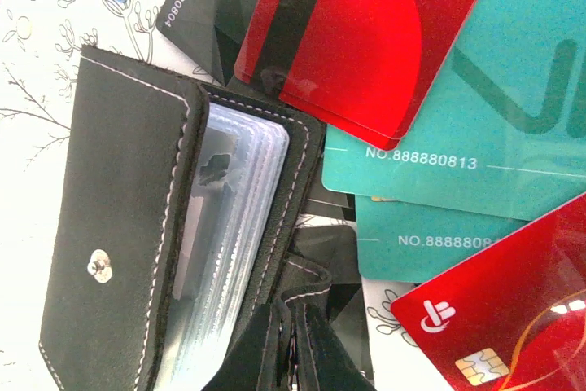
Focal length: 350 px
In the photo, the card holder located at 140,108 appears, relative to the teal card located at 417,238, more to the left.
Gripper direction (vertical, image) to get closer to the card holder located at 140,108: up.
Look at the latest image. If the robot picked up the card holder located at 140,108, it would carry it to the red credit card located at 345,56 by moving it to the right in the frame.
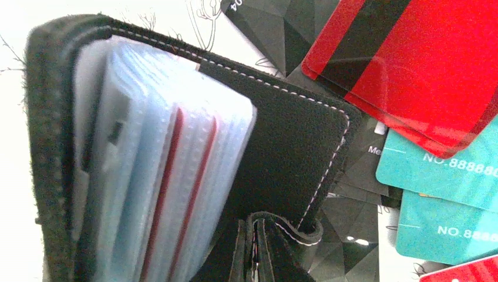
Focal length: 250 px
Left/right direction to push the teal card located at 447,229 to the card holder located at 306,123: left.
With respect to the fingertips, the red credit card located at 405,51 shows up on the right side of the frame.
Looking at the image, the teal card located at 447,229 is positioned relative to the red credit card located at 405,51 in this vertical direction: down.
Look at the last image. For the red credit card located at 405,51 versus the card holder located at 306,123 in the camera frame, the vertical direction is up.
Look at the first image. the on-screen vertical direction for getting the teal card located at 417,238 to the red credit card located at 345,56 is up
